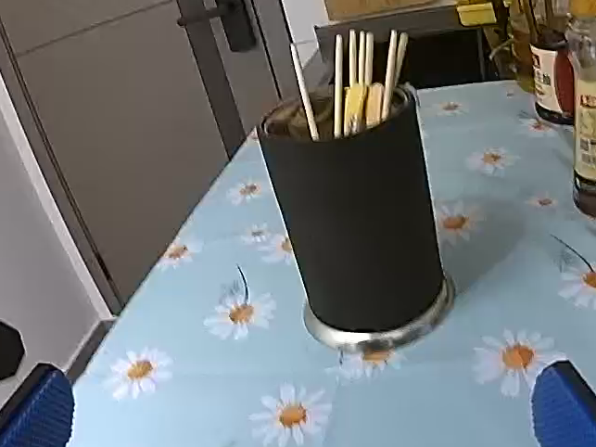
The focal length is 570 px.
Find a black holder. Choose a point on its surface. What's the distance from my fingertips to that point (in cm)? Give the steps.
Where the fingertips would meet: pixel (306, 369), depth ~ 12.9 cm
Black holder: pixel (354, 197), depth ~ 35.3 cm
Forward = object depth - fingertip depth = 35.3 - 12.9 = 22.4 cm
Right of the fingertips ~ 3.2 cm
Down from the fingertips ~ -4.5 cm
Distance = sqrt(forward**2 + right**2 + down**2) = sqrt(22.4**2 + 3.2**2 + (-4.5)**2) = 23.1 cm
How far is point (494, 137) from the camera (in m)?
0.656
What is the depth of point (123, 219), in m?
1.794
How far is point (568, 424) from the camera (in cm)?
9.2
